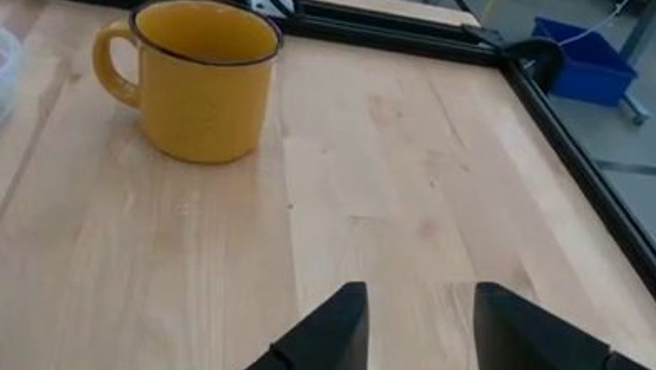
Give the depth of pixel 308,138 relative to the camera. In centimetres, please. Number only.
50.1
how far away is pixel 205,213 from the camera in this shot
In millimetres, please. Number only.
400
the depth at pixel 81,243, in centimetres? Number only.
35.7
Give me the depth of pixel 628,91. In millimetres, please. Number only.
2958
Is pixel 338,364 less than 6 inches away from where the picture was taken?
Yes.
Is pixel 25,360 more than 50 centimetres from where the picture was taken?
No.
